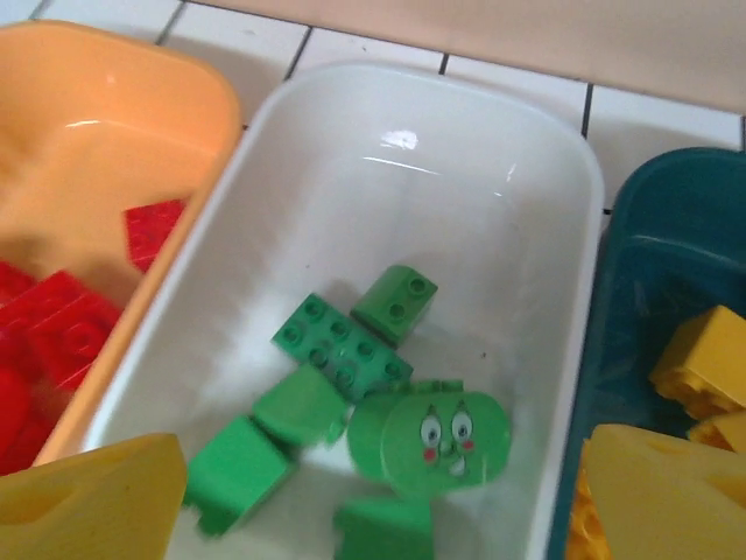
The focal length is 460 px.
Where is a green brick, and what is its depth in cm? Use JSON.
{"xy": [394, 303], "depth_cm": 21.6}
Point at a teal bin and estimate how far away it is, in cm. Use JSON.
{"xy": [671, 261], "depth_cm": 25.5}
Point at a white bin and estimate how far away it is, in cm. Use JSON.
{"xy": [366, 168], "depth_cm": 27.6}
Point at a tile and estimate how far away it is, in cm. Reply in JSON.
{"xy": [250, 47], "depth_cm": 32.2}
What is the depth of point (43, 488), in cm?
7.0
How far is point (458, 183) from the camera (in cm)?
27.0
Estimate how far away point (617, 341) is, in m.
0.24
